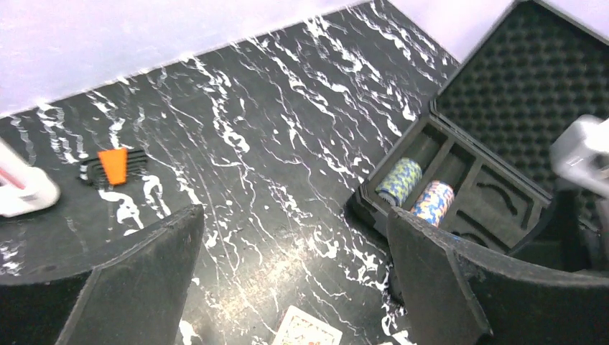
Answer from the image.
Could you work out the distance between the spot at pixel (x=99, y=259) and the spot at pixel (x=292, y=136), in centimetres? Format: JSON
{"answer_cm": 40.7}
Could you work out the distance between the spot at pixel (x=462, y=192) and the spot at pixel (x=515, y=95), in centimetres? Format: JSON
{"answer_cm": 18.6}
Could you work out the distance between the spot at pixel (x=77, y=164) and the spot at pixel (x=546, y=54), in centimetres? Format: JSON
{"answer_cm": 66.6}
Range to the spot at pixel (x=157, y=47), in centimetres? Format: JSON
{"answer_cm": 46.3}
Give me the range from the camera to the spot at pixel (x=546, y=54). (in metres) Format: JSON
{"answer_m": 0.452}
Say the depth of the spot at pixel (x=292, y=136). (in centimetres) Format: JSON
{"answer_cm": 47.9}
